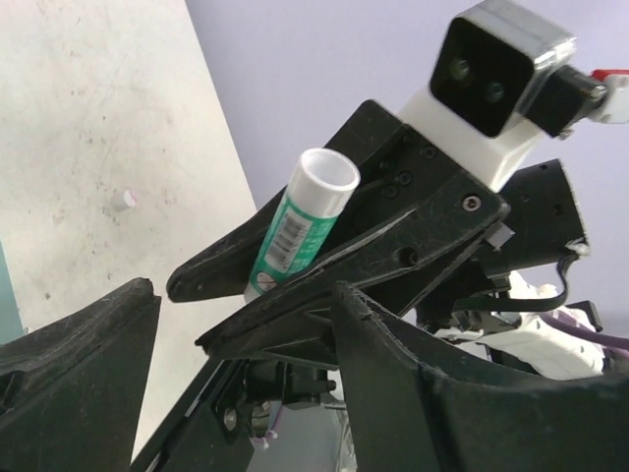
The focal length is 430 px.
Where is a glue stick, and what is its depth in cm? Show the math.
Location: (323, 184)
Opposite edges: (273, 218), (324, 241)
Apparent size = √((324 − 273)² + (241 − 218)²) = 56 px
Physical size ≈ 1.8 cm
Depth = focal length × physical size / apparent size = 430 × 1.8 / 56 = 13.8 cm
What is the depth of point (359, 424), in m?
0.11
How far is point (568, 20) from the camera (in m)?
0.63
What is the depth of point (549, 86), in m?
0.16
